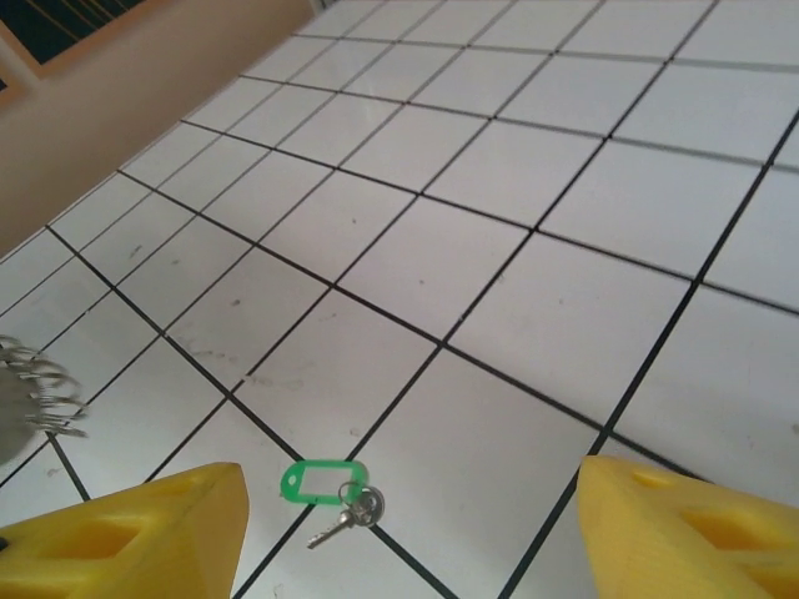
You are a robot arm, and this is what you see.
Question: Compared with the jaws, is the tiny green key at x=326, y=479 on the left or the right?
Answer: left

Question: How far in front of the end effector tip, along its axis, is the tiny green key at x=326, y=479, in cm?
Answer: 12.2 centimeters

